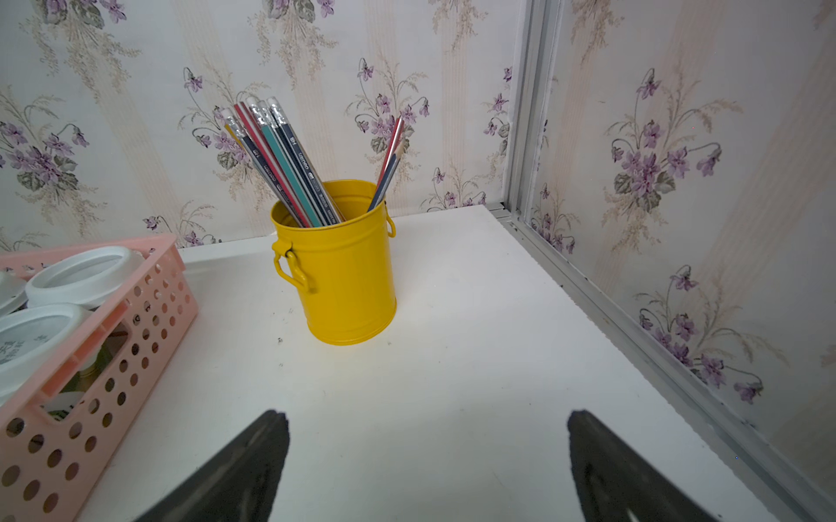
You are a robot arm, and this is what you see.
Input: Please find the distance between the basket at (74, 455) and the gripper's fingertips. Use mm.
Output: ~227 millimetres
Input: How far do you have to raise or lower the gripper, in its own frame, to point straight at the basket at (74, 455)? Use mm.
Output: down: 86 millimetres
